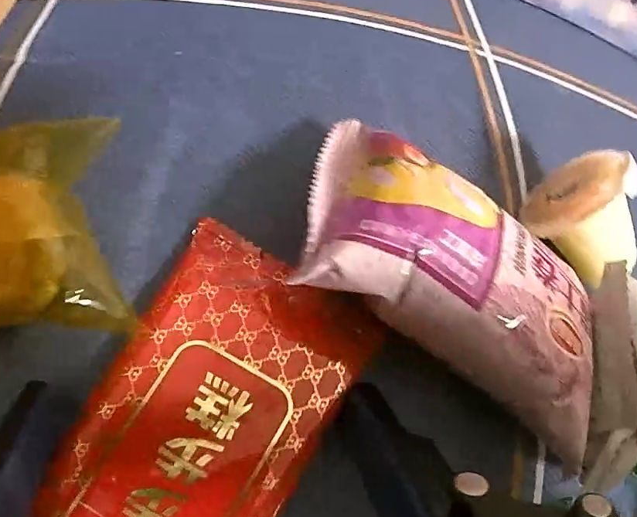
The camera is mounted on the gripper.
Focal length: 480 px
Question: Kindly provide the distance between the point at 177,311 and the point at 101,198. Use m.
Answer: 0.047 meters

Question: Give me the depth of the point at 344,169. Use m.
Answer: 0.124 meters

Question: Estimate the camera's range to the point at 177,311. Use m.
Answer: 0.113 meters

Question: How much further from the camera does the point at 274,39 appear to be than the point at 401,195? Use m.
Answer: 0.067 meters

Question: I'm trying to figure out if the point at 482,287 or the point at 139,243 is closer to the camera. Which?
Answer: the point at 482,287

